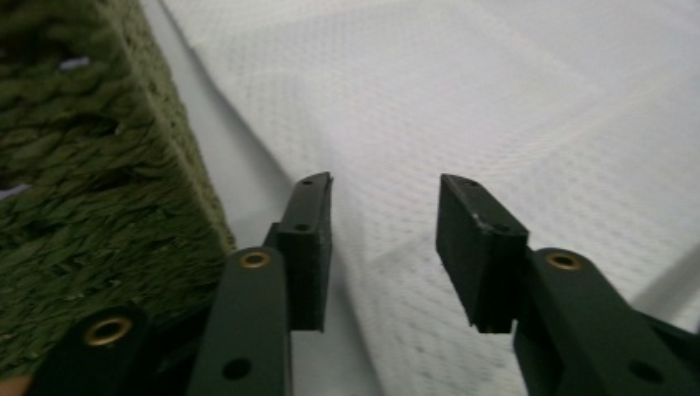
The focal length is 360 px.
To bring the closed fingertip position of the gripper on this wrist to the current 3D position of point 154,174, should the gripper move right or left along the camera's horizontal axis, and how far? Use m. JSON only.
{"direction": "left", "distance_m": 0.047}

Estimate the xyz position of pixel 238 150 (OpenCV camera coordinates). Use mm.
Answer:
(-51, -22, 164)

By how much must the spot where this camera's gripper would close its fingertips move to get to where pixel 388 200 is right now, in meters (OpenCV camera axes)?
(0.007, -0.001, 0.041)

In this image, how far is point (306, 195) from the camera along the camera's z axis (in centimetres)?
9.5

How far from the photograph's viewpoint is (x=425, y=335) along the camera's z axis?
0.119 metres

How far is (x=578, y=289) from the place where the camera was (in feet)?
0.200

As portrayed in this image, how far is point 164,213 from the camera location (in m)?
0.076

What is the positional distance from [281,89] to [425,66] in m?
0.087

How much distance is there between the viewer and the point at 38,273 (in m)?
0.071

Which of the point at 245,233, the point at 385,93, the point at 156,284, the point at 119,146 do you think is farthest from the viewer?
the point at 385,93

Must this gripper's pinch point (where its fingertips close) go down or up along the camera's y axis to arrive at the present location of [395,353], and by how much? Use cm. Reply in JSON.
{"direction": "down", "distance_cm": 4.8}

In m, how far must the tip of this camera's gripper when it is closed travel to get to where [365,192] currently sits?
0.043

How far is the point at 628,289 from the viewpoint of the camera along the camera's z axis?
0.440 feet

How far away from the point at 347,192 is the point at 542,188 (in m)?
0.088

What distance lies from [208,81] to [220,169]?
2.54 inches

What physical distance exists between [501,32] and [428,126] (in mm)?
119

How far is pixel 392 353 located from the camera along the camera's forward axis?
0.116 m

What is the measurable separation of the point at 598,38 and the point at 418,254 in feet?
0.747

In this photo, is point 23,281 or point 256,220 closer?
point 23,281

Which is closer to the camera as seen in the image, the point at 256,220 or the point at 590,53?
the point at 256,220

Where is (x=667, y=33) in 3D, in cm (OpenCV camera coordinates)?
(23.0, -11.9, 25.8)

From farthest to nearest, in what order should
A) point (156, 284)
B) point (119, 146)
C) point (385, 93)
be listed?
point (385, 93) → point (156, 284) → point (119, 146)

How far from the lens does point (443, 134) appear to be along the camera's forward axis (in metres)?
0.179

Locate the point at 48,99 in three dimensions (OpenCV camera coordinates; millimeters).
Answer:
(-43, -14, 51)

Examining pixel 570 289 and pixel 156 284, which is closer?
pixel 570 289

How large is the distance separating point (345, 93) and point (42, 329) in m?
0.158

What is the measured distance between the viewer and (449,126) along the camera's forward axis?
7.23 inches
